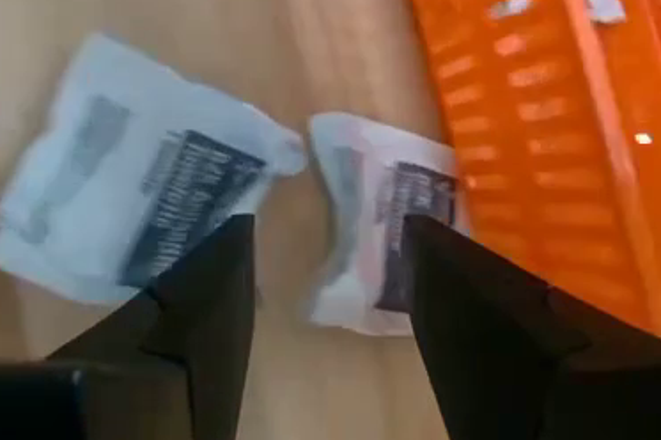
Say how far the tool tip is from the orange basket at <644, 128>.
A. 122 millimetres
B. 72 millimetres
A
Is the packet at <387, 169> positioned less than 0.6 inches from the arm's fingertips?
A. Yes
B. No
B
